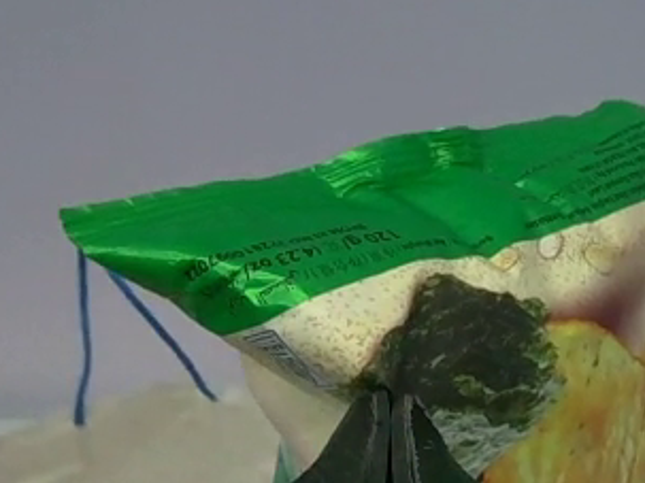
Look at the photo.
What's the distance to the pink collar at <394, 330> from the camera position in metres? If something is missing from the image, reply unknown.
unknown

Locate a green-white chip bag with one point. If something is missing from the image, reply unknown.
<403, 247>

